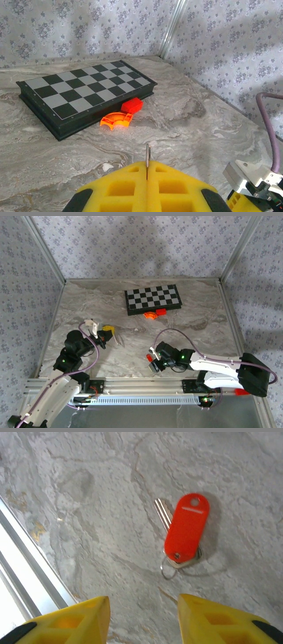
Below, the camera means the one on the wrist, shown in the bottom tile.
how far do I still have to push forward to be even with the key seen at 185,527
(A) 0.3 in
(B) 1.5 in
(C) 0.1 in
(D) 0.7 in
B

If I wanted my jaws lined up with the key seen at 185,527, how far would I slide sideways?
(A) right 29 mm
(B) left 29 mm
A

